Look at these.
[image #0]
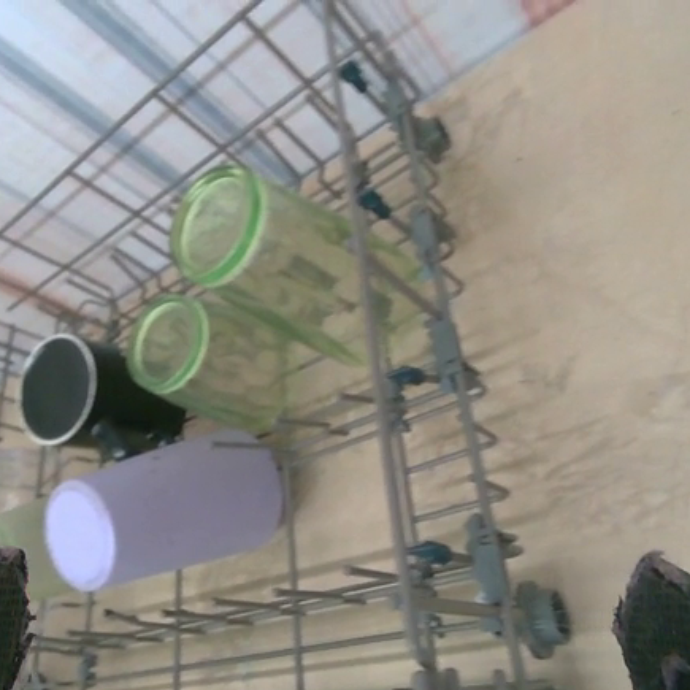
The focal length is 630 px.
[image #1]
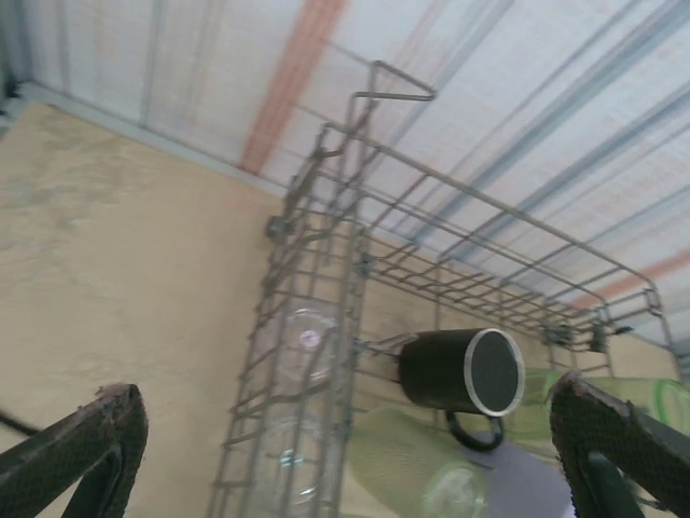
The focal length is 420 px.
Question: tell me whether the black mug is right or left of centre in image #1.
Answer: right

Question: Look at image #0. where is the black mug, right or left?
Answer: left

